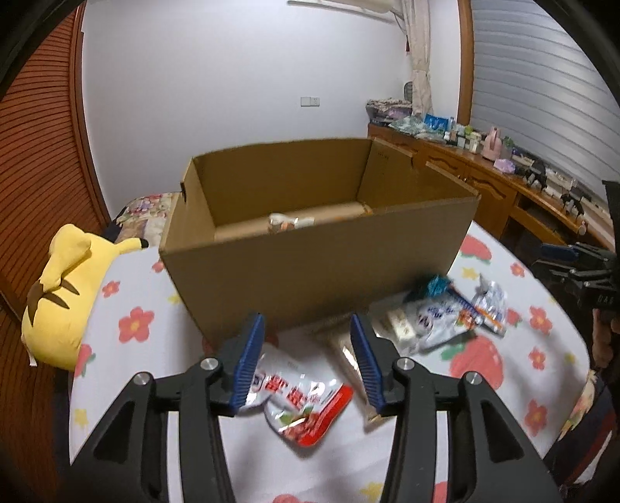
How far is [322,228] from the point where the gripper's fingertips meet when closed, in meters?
0.060

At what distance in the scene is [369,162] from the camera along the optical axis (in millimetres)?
386

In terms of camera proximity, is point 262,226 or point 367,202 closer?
point 262,226

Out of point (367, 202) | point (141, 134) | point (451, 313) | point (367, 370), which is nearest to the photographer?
point (367, 370)

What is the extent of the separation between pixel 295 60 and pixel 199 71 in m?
0.765

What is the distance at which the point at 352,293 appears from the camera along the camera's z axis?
0.727 feet

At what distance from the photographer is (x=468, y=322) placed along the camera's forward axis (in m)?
0.206

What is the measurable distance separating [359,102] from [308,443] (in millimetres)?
2346

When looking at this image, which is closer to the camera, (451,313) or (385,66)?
(451,313)

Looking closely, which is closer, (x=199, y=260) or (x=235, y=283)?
(x=199, y=260)

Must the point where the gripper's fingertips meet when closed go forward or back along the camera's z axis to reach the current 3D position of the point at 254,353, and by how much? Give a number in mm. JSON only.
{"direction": "back", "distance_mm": 39}

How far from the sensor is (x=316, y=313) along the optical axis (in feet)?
0.733

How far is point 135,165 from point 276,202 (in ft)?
6.259

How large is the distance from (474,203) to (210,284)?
0.261 meters

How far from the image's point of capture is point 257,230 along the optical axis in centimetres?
35.9

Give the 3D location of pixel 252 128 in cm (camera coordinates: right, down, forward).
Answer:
(-45.9, -105.5, 170.9)

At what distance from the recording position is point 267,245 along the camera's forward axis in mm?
149

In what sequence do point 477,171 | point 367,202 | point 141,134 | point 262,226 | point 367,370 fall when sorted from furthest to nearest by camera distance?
1. point 141,134
2. point 477,171
3. point 367,202
4. point 262,226
5. point 367,370

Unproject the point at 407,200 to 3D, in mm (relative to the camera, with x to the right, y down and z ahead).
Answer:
(145, -82, 320)

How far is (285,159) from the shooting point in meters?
0.347

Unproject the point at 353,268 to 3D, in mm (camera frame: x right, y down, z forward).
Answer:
(38, 9, 196)

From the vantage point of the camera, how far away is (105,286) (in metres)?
0.259

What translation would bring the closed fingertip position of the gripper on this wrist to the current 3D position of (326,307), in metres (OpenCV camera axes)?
(0.017, 0.013, 0.091)

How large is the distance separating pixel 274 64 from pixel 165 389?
2.088 meters

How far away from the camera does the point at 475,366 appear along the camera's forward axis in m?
0.182

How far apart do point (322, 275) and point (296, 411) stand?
0.111 m

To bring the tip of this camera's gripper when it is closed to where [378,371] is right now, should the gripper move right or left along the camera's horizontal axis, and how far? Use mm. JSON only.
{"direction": "right", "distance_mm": 25}
